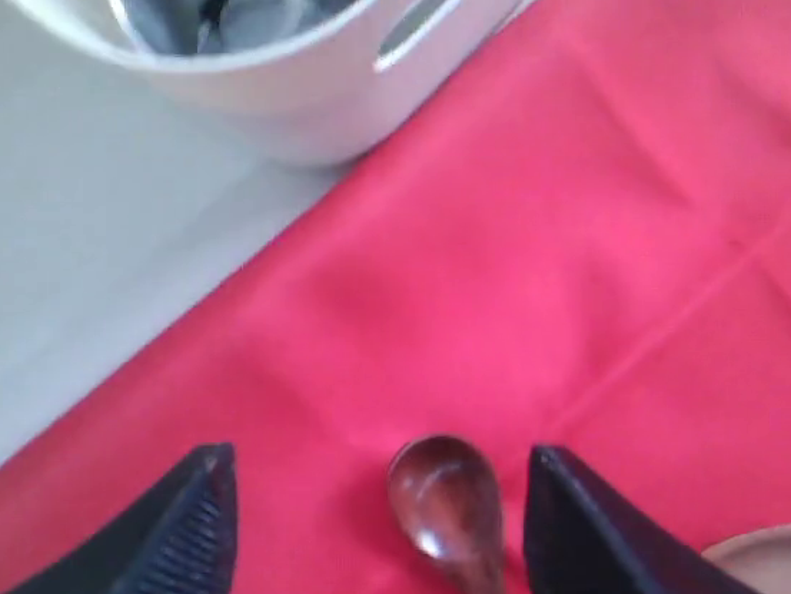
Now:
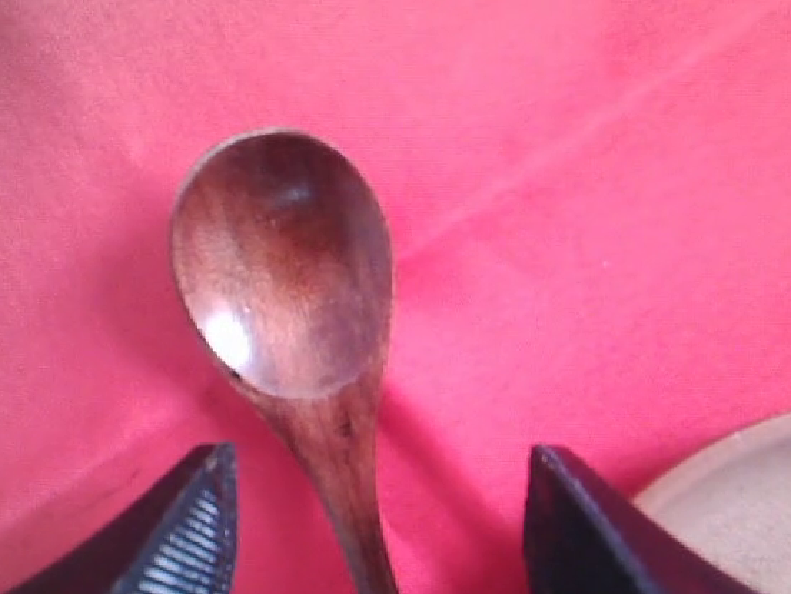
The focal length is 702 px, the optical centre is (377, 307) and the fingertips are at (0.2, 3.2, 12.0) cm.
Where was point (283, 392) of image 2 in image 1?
[453, 559]
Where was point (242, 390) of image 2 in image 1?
[431, 562]
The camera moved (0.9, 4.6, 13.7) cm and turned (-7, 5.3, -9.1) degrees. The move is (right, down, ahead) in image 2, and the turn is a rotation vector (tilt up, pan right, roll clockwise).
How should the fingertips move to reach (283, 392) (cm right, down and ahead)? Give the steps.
In image 1: (453, 559)
Lens distortion: small
Corrected for the turn = (453, 559) rotated by (7, -5.3, 9.1) degrees = (354, 469)
Parallax in y = 469 − 392 = 77 px
Pixels from centre = 469 − 307 = 162 px
Depth = (focal length × move down − pixels from centre × move ahead) / parallax = (702 × 4.6 − 162 × 13.7) / 77 = (3229.2 − 2219.4) / 77 = 1009.8 / 77 = 13.1 cm
Right of the camera = (x − centre x) × depth / focal length = (283 − 377) × 13.1 / 702 = -1.8 cm
Down from the camera = (y − centre y) × depth / focal length = (392 − 307) × 13.1 / 702 = 1.6 cm
Offset = (right, down, depth) − fingertips = (-1.8, 1.6, 13.1) − (0.2, 3.2, 12.0) = (-2.0, -1.6, 1.1) cm
Between the fingers? no
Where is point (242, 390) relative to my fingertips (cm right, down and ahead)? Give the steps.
In image 1: (431, 562)
Lens distortion: small
Corrected for the turn = (431, 562) rotated by (7, -5.3, 9.1) degrees = (333, 469)
Parallax in x = 333 − 242 = 91 px
Pixels from centre = 333 − 377 = -44 px
Depth = (focal length × move right − pixels from centre × move ahead) / parallax = (702 × 0.9 − (-44) × 13.7) / 91 = (631.8 − (-602.8)) / 91 = 1234.6 / 91 = 13.6 cm
Right of the camera = (x − centre x) × depth / focal length = (242 − 377) × 13.6 / 702 = -2.6 cm
Down from the camera = (y − centre y) × depth / focal length = (390 − 307) × 13.6 / 702 = 1.6 cm
Offset = (right, down, depth) − fingertips = (-2.6, 1.6, 13.6) − (0.2, 3.2, 12.0) = (-2.8, -1.6, 1.6) cm
Between the fingers? no
